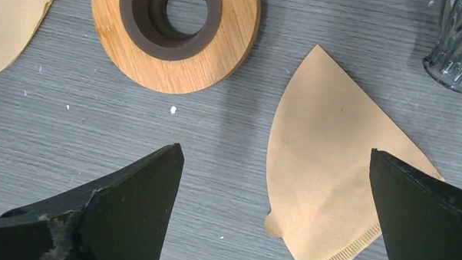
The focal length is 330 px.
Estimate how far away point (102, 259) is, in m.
0.085
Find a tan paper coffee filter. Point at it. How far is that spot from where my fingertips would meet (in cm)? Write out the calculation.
Where the fingertips would meet: pixel (273, 156), depth ≈ 14.9 cm
Tan paper coffee filter: pixel (331, 124), depth ≈ 20.9 cm
Forward = object depth - fingertip depth = 20.9 - 14.9 = 6.0 cm
Right of the fingertips ≈ 3.5 cm
Down from the fingertips ≈ -1.3 cm
Straight-line distance = √(forward² + right² + down²) = √(6.0² + 3.5² + (-1.3)²) = 7.1 cm
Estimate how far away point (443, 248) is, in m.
0.083
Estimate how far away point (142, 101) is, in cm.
22.7
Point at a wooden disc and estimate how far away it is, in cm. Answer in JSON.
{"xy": [186, 75], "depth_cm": 19.3}
